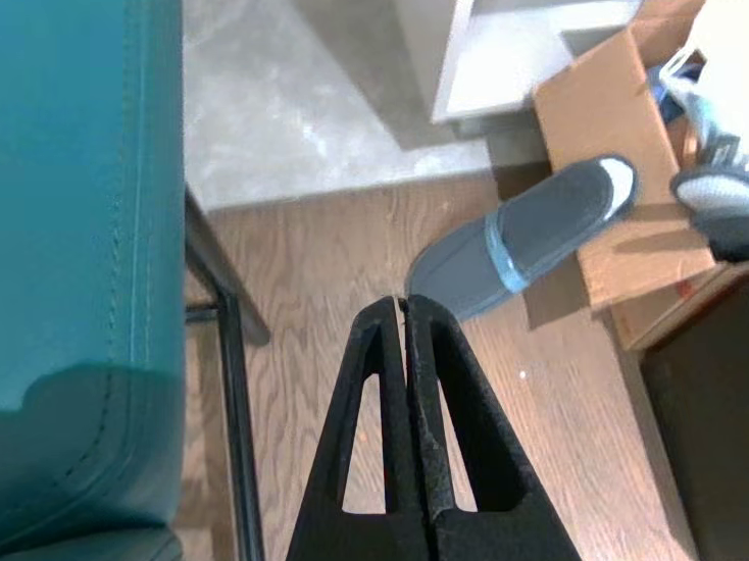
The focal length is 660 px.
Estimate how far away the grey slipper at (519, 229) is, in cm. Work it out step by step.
Real size ≈ 9.2 cm
Edges: (504, 203), (545, 273)
Size in the image = sqrt((545 - 504)^2 + (273 - 203)^2) = 81 px
Distance from the camera = focal length * real size / size in the image = 660 * 9.2 / 81 = 75.0 cm
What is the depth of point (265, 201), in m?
0.891
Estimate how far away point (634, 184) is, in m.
0.669
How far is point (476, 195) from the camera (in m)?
0.886
